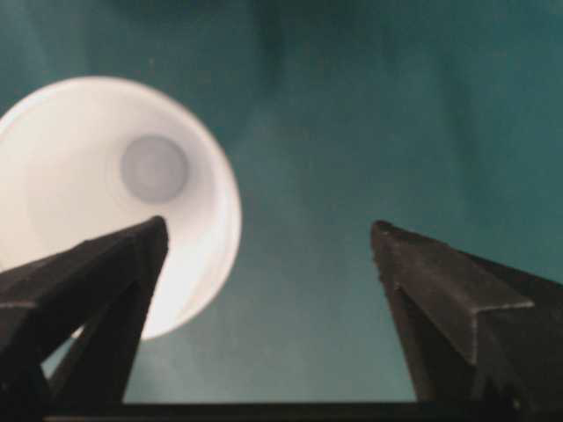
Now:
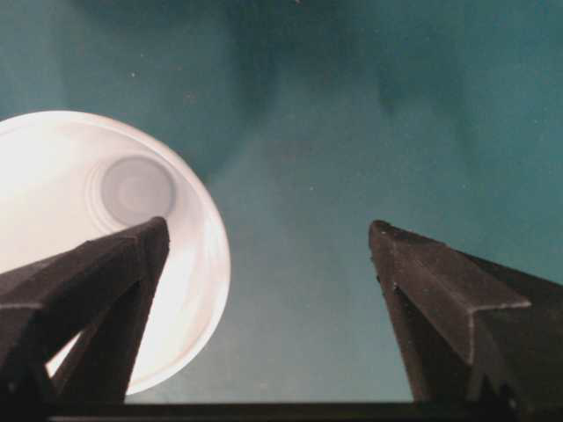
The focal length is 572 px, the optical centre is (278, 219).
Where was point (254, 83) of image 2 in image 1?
[265, 68]
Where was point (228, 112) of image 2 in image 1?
[240, 95]
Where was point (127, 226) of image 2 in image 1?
[143, 201]
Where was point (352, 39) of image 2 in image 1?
[357, 28]
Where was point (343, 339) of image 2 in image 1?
[345, 314]
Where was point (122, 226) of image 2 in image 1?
[139, 201]
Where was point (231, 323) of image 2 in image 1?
[239, 297]
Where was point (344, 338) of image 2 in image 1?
[346, 313]
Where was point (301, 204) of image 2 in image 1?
[307, 183]
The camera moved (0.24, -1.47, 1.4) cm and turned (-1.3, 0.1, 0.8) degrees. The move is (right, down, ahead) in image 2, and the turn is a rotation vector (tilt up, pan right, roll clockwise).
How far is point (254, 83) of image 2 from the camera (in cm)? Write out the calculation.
Same point in image 1: (265, 68)
Lens distortion: small
Without the rotation = (265, 68) rotated by (1.3, -0.1, -0.8) degrees = (262, 54)
Shift in y = 54 − 83 = -29 px
Pixels from centre = 54 − 219 = -165 px
Depth = (focal length × move down − pixels from centre × move ahead) / shift = (572 × (-1.47) − (-165) × 1.4) / (-29) = (-840.84 − (-231)) / (-29) = -609.84 / (-29) = 21.0 cm
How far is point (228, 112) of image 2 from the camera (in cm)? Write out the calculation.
Same point in image 1: (240, 95)
Lens distortion: small
Without the rotation = (240, 95) rotated by (1.3, -0.1, -0.8) degrees = (237, 82)
Shift in y = 82 − 112 = -30 px
Pixels from centre = 82 − 219 = -137 px
Depth = (focal length × move down − pixels from centre × move ahead) / shift = (572 × (-1.47) − (-137) × 1.4) / (-30) = (-840.84 − (-191.8)) / (-30) = -649.04 / (-30) = 21.6 cm
